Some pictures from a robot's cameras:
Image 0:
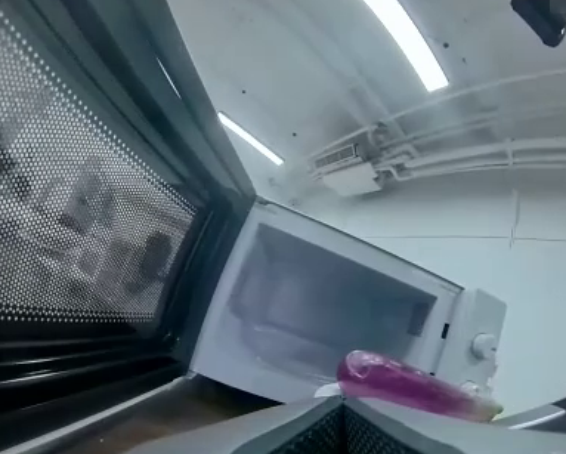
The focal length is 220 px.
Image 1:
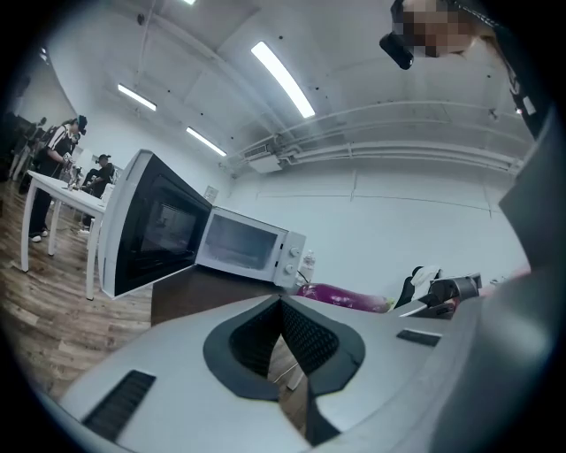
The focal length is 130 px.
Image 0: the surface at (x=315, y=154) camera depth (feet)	11.3
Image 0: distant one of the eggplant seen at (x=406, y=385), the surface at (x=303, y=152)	surface at (x=303, y=152)
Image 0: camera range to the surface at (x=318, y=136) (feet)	11.8
